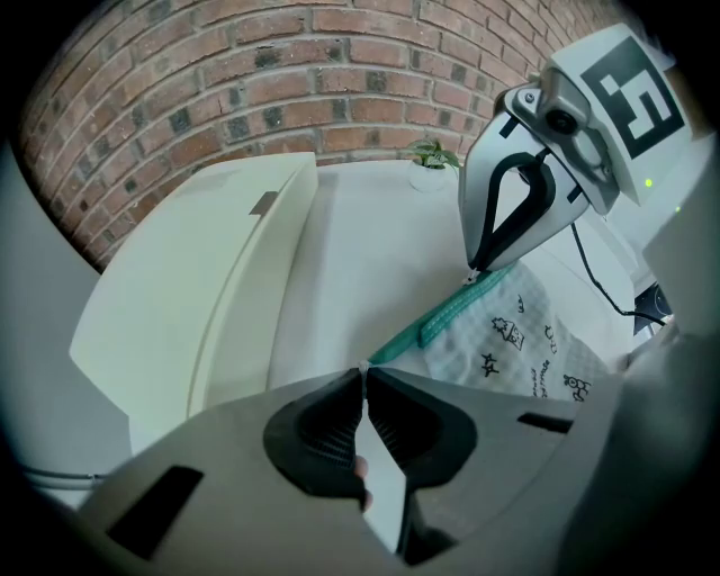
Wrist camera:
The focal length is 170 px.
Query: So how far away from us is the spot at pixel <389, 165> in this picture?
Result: around 0.314 metres
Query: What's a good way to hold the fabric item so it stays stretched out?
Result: Grip its edge at two separate points and keep it gently taut.
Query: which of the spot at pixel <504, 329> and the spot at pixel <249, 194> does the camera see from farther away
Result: the spot at pixel <249, 194>
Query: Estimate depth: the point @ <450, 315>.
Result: around 0.109 metres
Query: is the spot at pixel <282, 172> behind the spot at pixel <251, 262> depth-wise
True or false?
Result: true
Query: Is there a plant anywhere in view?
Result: Yes, a small potted one.
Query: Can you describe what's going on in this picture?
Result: Two grippers hold a patterned cloth item with a green edge over a white table, with a pale box-like object to the left and a brick wall behind.
